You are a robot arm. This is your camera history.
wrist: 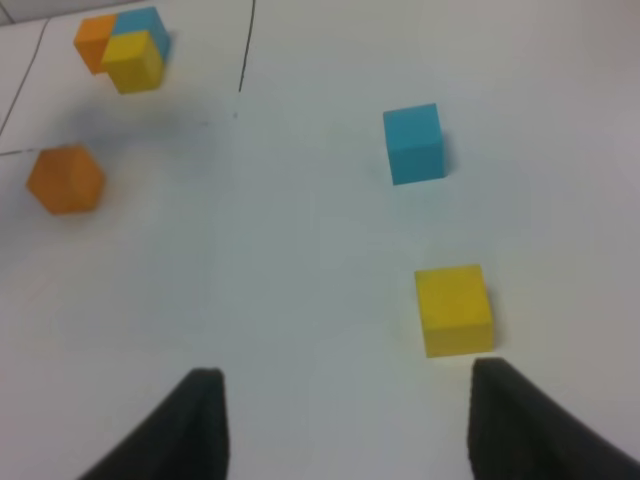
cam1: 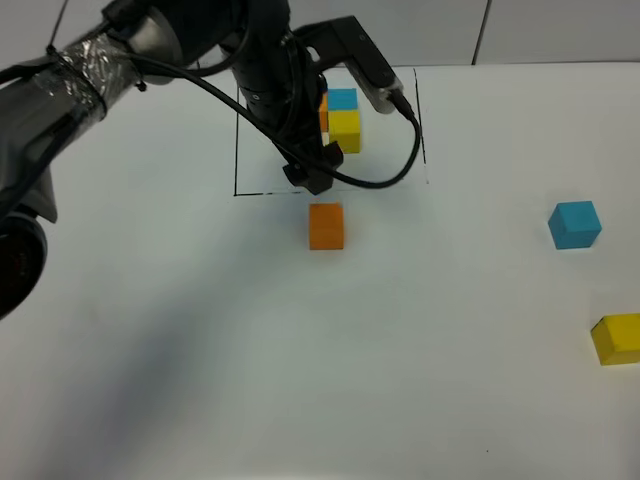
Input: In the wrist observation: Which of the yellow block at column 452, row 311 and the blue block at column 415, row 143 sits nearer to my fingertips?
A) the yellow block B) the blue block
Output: A
